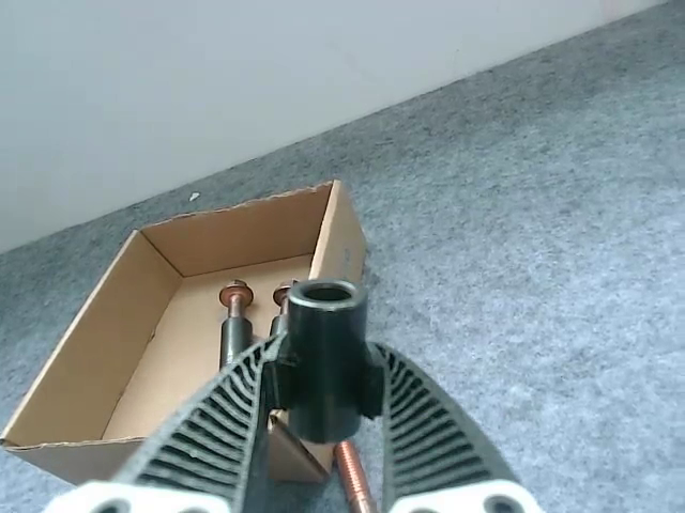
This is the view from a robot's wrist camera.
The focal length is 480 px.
[request] Tell me the distance from the viewpoint to the light wall at (214, 84).
[reply] 42.2 centimeters
[request] Say whether the black sleeve at (323, 353) sits closer to the lens than the point at (50, 460) does. True or false?
[reply] true
[request] Roughly how far is the light wall at (214, 84) from the black sleeve at (323, 353) in the actual scene?
[reply] 37.5 centimeters
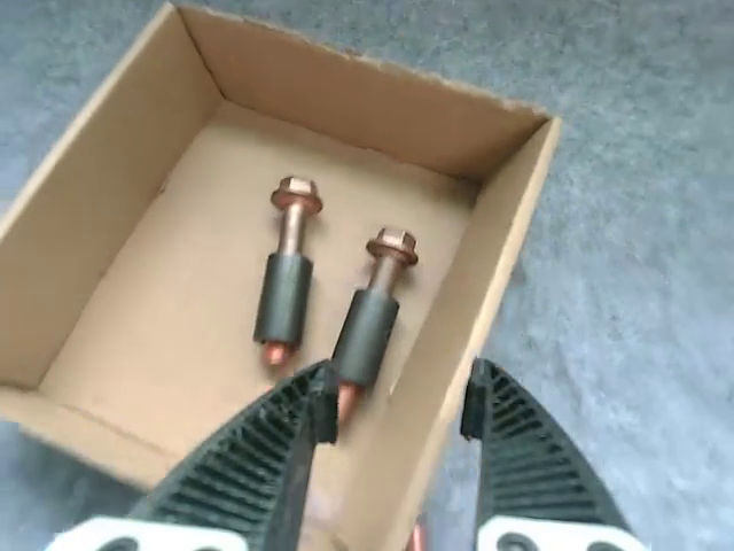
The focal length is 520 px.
[request] Tell me the distance from the viewpoint to the point at (493, 377).
[reply] 11.8 centimeters
[request] Say whether the dark sleeve at (283, 293) sits closer to the lens than the point at (615, 189) does. True or false?
[reply] true
[request] Roughly how far is the dark sleeve at (283, 293) from the point at (493, 377) in the actual scene?
[reply] 9.5 centimeters
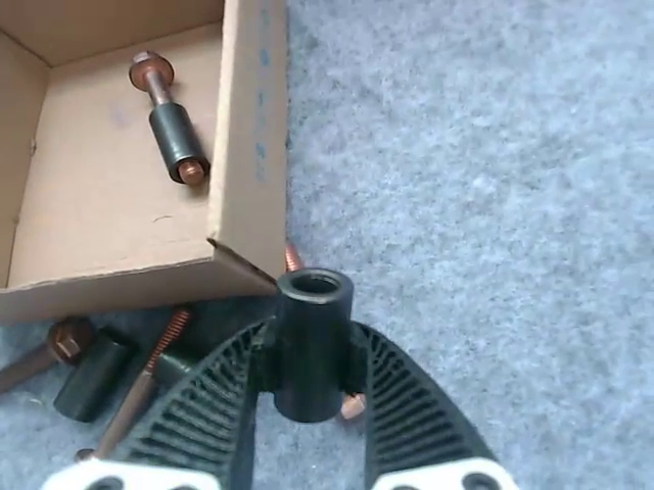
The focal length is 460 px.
[request] Tell me the distance from the viewpoint to the box at (249, 152).
[reply] 16.6 centimeters
[request] Say whether the point at (83, 54) sits closer to the lens than the point at (547, 337) does. True or false?
[reply] false
[request] Roughly how far is the point at (547, 337) from the box at (249, 152) in the actual scene?
[reply] 12.3 centimeters
